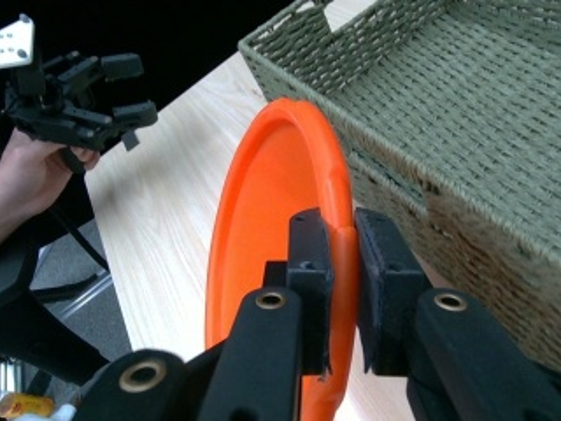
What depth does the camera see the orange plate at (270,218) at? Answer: 8.2 in.
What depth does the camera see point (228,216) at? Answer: 9.1 in.
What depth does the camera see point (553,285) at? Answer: 5.9 in.
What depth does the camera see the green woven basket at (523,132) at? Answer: 12.1 in.
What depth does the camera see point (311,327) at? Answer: 3.0 in.
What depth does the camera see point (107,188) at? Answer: 21.0 in.
